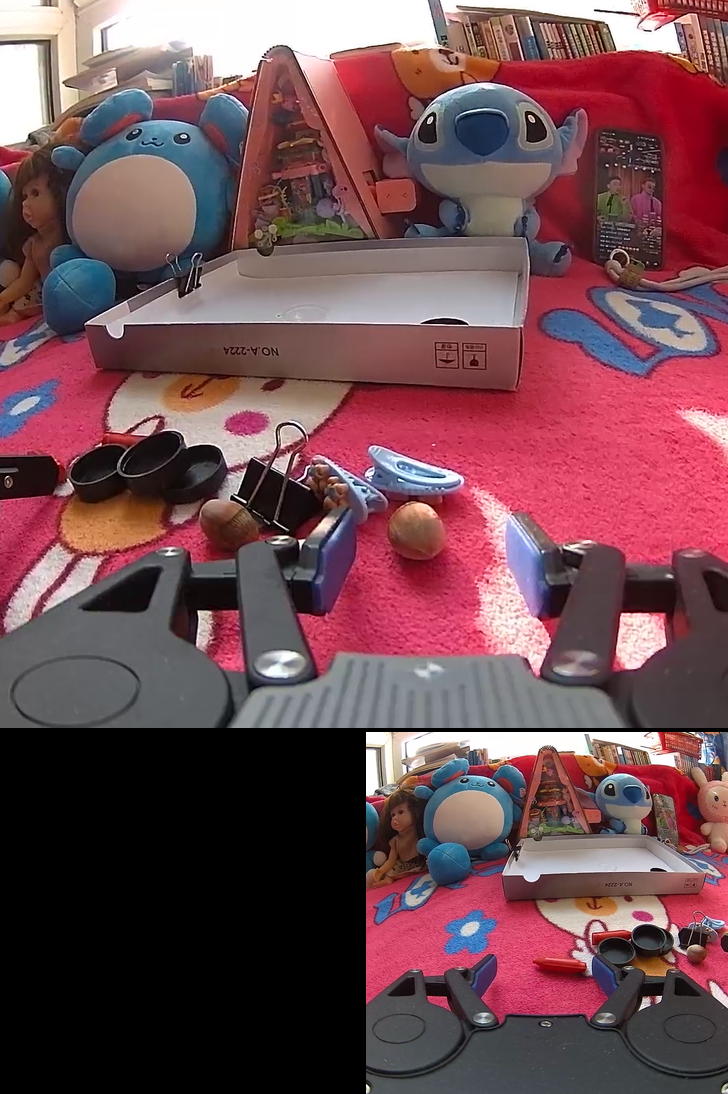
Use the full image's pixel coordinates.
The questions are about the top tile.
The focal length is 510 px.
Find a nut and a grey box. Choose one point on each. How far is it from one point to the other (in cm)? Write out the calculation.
Nut: pixel (415, 521), depth ~ 16.5 cm
Grey box: pixel (327, 354), depth ~ 27.2 cm
Gap in the image plane ~ 8.1 cm
Depth gap = 27.2 - 16.5 = 10.7 cm
Total distance = sqrt(gap in the image plane**2 + depth gap**2) = sqrt(8.1**2 + 10.7**2) = 13.4 cm
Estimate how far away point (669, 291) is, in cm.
40.9
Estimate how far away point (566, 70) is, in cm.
48.5
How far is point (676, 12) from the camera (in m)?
0.437
